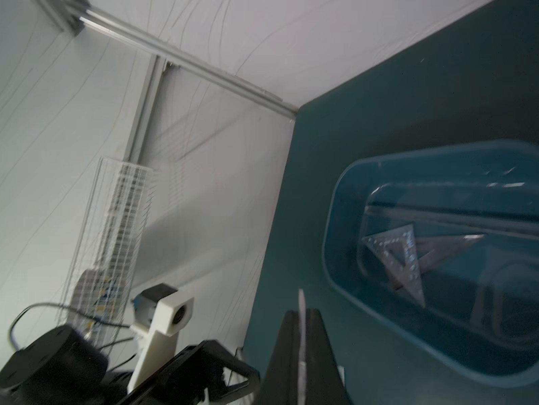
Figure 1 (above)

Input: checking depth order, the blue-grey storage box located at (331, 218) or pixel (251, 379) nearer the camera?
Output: Pixel (251, 379).
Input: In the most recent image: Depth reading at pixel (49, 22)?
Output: 0.529 m.
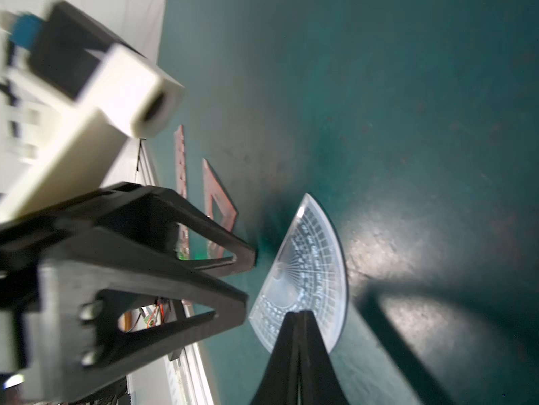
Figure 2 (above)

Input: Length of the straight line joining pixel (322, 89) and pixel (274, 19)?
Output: 0.077 m.
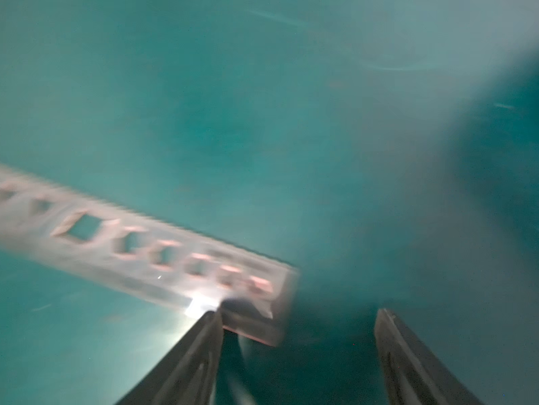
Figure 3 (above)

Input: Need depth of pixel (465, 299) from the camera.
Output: 0.097 m.
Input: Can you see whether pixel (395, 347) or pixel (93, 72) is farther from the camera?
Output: Pixel (93, 72).
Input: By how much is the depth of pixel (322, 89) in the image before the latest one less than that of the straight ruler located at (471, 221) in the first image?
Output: 0.095 m.
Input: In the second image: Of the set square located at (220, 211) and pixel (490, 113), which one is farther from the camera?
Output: The set square located at (220, 211).
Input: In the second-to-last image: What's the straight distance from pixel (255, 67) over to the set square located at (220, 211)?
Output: 0.117 m.
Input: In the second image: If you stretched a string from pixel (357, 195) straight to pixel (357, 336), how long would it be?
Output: 0.062 m.
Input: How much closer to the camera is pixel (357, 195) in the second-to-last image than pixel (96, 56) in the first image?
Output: 0.457 m.
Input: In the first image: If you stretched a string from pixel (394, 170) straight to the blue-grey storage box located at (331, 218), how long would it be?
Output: 0.107 m.
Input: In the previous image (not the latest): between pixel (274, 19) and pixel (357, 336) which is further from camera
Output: Pixel (274, 19).
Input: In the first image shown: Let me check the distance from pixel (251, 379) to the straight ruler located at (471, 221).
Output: 0.279 m.
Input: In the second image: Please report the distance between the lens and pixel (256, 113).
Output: 0.174 m.
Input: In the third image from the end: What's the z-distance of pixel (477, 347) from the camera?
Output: 0.190 m.
